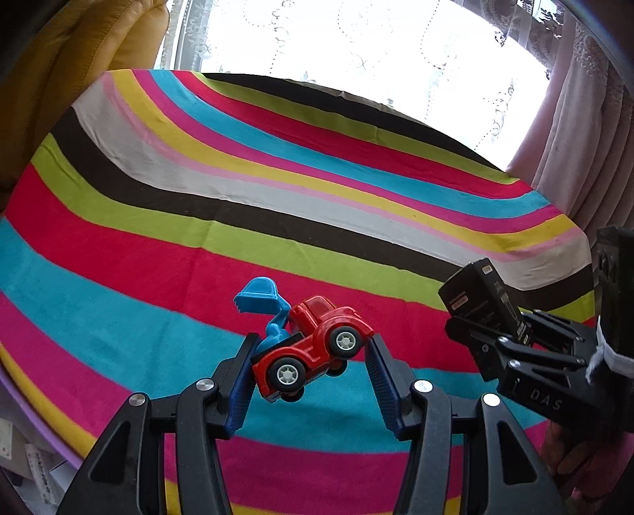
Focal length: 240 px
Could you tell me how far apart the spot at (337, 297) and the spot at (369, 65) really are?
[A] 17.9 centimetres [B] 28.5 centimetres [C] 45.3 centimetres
C
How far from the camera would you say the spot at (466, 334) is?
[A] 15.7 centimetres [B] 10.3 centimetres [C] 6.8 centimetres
A
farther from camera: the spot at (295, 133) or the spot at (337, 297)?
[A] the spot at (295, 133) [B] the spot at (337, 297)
A
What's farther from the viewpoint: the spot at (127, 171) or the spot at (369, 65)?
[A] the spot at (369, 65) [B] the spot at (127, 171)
A
